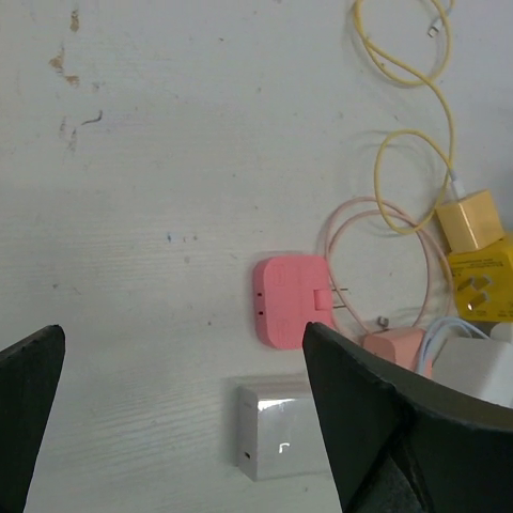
**Question:** How far is the white adapter located at (484, 369) displaced sideways from the gripper fingers? Answer in m.
**Answer:** Right by 0.213 m

**Question:** Left or right of the gripper: the pink adapter located at (292, 289)?
**Answer:** Right

**Question:** How far away along the pointing direction is the pink adapter located at (292, 289) from the gripper fingertips? Answer in m.
**Answer:** 0.096 m

